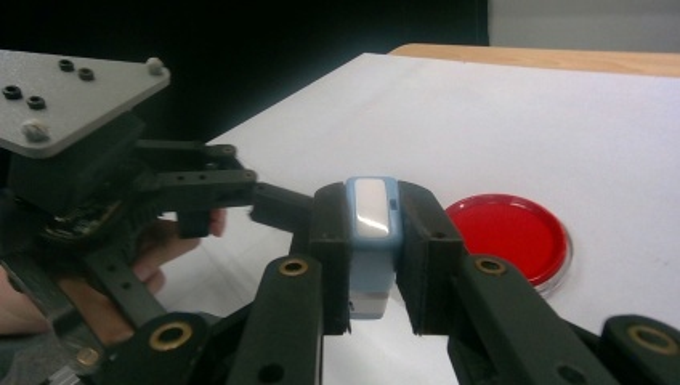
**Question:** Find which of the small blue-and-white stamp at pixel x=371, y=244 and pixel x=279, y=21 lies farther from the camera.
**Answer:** pixel x=279, y=21

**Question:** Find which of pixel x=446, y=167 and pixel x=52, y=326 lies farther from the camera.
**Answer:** pixel x=446, y=167

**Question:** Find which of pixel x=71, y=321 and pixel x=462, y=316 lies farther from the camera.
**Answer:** pixel x=71, y=321

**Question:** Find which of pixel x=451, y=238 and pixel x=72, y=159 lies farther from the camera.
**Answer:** pixel x=72, y=159

